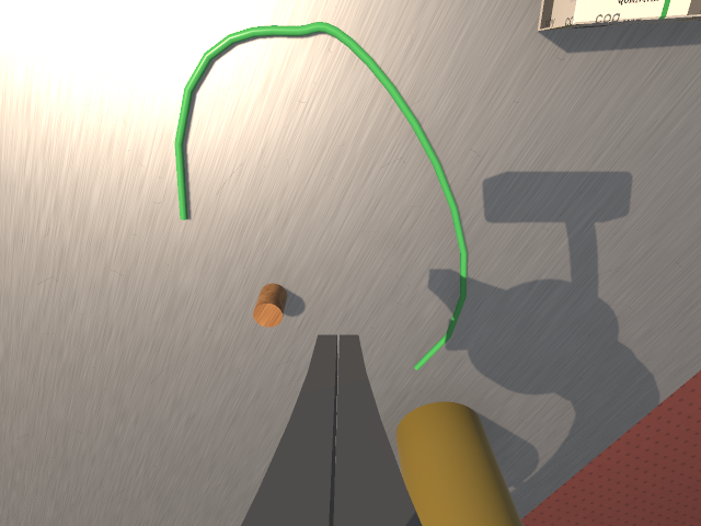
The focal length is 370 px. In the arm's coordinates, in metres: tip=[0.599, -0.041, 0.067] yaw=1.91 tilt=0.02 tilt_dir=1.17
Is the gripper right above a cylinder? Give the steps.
Cylinder: pixel (271, 306)
Spot straight below the gripper: (338, 216)
Error right in the picture ≈ -0.042 m
Error up in the picture ≈ -0.048 m
Picture right, in the arm's axes = (cos(yaw), sin(yaw)) = (cos(1.91), sin(1.91)) = (-0.333, 0.943)
Picture up, in the arm's axes = (-sin(yaw), cos(yaw)) = (-0.943, -0.333)
Move = error right × picture right + error up × picture up = -0.042 × (-0.333, 0.943) + (-0.048) × (-0.943, -0.333) = (0.059, -0.024) m
Target = tip + move = (0.599, -0.041) + (0.059, -0.024) = (0.658, -0.065) m
Distance to move = √(0.059² + (-0.024)²) = 0.064 m
Lined up (within 0.02 m)? 0.064 ≥ 0.02, so no
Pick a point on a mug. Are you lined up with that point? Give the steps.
Mug: pixel (452, 468)
Spot straight below the gripper: (338, 216)
Error right in the picture ≈ 0.073 m
Error up in the picture ≈ -0.159 m
Picture right, in the arm's axes = (cos(yaw), sin(yaw)) = (cos(1.91), sin(1.91)) = (-0.333, 0.943)
Picture up, in the arm's axes = (-sin(yaw), cos(yaw)) = (-0.943, -0.333)
Move = error right × picture right + error up × picture up = 0.073 × (-0.333, 0.943) + (-0.159) × (-0.943, -0.333) = (0.126, 0.122) m
Target = tip + move = (0.599, -0.041) + (0.126, 0.122) = (0.725, 0.081) m
Distance to move = √(0.126² + 0.122²) = 0.175 m
Lined up (within 0.02 m)? 0.175 ≥ 0.02, so no
